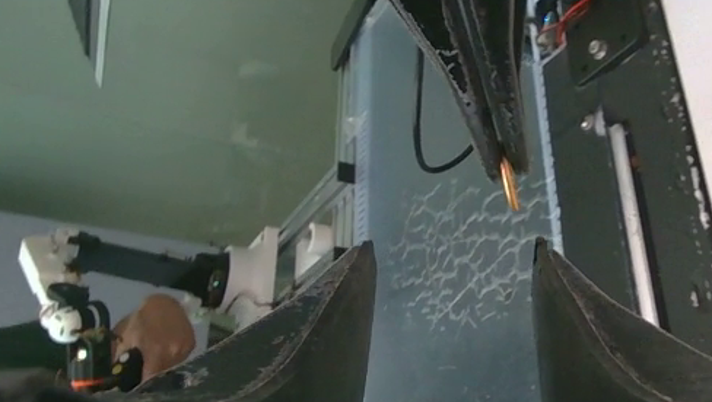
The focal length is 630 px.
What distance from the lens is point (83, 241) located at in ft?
3.373

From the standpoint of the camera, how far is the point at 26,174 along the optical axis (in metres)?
1.706

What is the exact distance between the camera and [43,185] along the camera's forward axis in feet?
5.726

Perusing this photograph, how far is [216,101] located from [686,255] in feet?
4.064

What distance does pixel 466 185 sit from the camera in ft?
1.899

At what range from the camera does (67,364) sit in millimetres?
905

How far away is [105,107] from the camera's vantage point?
1481mm

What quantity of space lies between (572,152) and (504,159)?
1.004 feet

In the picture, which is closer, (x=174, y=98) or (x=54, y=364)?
(x=54, y=364)

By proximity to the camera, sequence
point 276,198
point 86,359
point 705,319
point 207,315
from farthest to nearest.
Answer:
1. point 276,198
2. point 207,315
3. point 86,359
4. point 705,319

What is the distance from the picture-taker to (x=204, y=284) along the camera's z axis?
1.033 meters

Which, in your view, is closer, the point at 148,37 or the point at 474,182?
the point at 474,182

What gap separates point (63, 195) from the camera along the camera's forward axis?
1.789 m

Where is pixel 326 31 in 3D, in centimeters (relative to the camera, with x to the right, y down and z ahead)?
(-5.2, -32.2, 120.9)

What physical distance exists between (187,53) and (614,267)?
1108 millimetres

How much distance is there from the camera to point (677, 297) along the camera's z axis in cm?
33.7

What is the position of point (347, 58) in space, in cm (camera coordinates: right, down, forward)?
(-0.9, -22.4, 100.2)

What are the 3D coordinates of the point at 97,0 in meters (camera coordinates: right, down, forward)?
(-0.285, -0.225, 0.751)

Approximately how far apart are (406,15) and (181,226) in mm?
1850

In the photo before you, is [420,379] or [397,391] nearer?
[420,379]

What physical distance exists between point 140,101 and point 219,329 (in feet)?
2.104

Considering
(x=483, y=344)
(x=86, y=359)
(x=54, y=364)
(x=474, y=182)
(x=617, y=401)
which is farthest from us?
(x=54, y=364)

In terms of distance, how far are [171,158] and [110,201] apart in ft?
0.948
